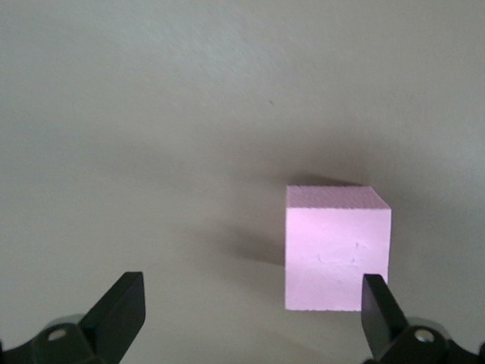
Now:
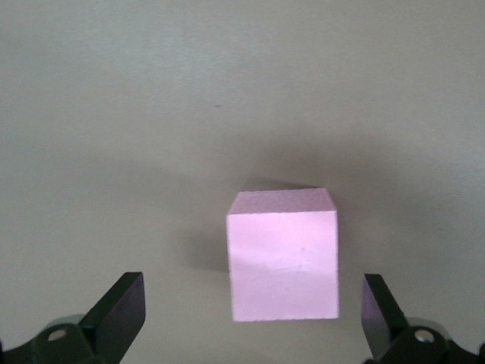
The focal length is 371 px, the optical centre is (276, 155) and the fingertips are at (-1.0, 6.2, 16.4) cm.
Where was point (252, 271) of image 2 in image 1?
[306, 263]
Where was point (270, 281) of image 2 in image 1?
[323, 273]
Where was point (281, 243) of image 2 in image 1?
[336, 237]
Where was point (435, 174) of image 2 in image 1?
[478, 178]
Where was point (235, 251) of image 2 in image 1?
[291, 243]
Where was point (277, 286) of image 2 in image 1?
[330, 278]
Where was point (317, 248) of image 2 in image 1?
[370, 244]
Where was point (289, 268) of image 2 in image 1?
[343, 262]
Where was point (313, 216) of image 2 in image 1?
[369, 213]
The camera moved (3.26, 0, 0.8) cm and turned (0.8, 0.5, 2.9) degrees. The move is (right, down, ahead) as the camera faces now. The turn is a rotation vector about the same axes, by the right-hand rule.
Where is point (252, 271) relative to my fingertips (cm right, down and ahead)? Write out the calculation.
Same point in image 1: (306, 263)
Lens distortion: small
Without the rotation = (306, 263) rotated by (-0.8, -0.5, -2.9) degrees = (308, 267)
Disparity in x = 308 − 252 = 56 px
Pixels from centre = 308 − 276 = 32 px
Depth = (focal length × move right − pixels from centre × move ahead) ÷ disparity = (371 × 3.26 − 32 × 0.8) ÷ 56 = (1209.46 − 25.6) ÷ 56 = 1183.86 ÷ 56 = 21.1 cm
Right of the camera = (x − centre x) × depth ÷ focal length = (252 − 276) × 21.1 ÷ 371 = -1.4 cm
Down from the camera = (y − centre y) × depth ÷ focal length = (271 − 155) × 21.1 ÷ 371 = 6.6 cm
From the fingertips = (right, down, depth) − fingertips = (-1.4, 6.6, 21.1) − (-1.0, 6.2, 16.4) = (-0.4, 0.4, 4.7) cm
Between the fingers? no
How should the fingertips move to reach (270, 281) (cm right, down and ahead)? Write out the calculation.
Same point in image 1: (323, 273)
Lens distortion: small
Without the rotation = (323, 273) rotated by (-0.8, -0.5, -2.9) degrees = (326, 276)
Disparity in x = 326 − 270 = 56 px
Pixels from centre = 326 − 276 = 50 px
Depth = (focal length × move right − pixels from centre × move ahead) ÷ disparity = (371 × 3.26 − 50 × 0.8) ÷ 56 = (1209.46 − 40) ÷ 56 = 1169.46 ÷ 56 = 20.9 cm
Right of the camera = (x − centre x) × depth ÷ focal length = (270 − 276) × 20.9 ÷ 371 = -0.3 cm
Down from the camera = (y − centre y) × depth ÷ focal length = (281 − 155) × 20.9 ÷ 371 = 7.1 cm
From the fingertips = (right, down, depth) − fingertips = (-0.3, 7.1, 20.9) − (-1.0, 6.2, 16.4) = (0.7, 0.9, 4.5) cm
Between the fingers? no
